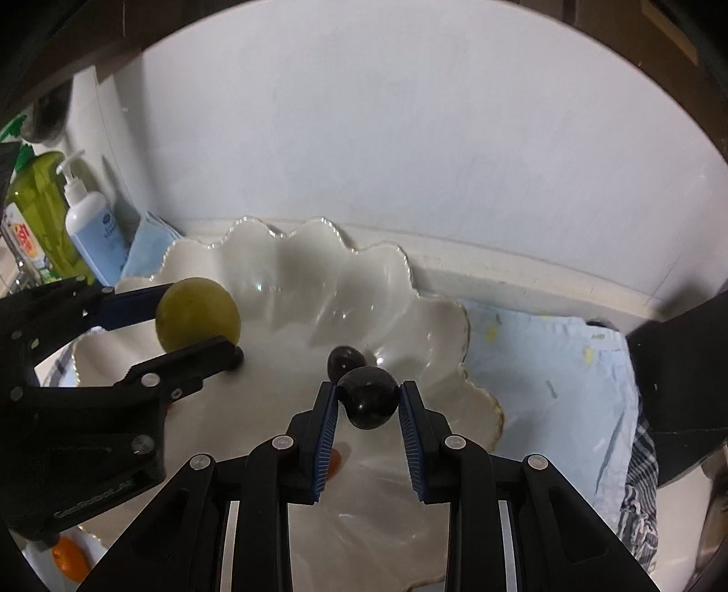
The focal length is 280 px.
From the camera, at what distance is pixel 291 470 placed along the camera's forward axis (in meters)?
0.071

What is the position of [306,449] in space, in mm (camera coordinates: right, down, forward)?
(-19, 41, 77)

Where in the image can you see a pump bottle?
(89, 227)

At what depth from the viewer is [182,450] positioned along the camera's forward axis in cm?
15.1

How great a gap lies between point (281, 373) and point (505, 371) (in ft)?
0.552

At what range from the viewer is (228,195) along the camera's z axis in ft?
0.679

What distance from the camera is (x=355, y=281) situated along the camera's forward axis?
0.648ft

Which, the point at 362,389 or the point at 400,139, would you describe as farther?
the point at 400,139

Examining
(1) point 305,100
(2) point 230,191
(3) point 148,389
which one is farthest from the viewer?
(2) point 230,191

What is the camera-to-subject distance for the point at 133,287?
6.68 inches

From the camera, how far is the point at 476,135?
140 mm

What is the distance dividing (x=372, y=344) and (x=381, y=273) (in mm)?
48

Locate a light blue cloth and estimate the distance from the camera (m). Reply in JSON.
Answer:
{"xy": [546, 364], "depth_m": 0.193}

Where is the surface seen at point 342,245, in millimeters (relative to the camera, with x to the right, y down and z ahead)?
(-19, -50, 201)

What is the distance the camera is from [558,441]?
159 mm

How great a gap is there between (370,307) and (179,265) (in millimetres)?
162

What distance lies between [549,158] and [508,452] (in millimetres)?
201

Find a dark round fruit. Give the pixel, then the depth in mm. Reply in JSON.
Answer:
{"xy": [368, 397], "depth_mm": 109}

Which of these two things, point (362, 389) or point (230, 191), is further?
point (230, 191)

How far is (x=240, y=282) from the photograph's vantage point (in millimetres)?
213

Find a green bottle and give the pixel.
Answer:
[39, 200]
